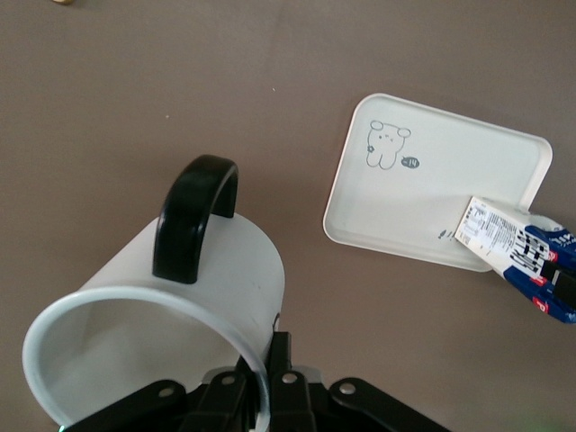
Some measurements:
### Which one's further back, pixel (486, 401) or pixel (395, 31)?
Pixel (486, 401).

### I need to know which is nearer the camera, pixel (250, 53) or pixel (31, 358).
Pixel (31, 358).

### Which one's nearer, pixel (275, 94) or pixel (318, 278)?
Pixel (275, 94).

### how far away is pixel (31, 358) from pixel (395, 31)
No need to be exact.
487 mm.

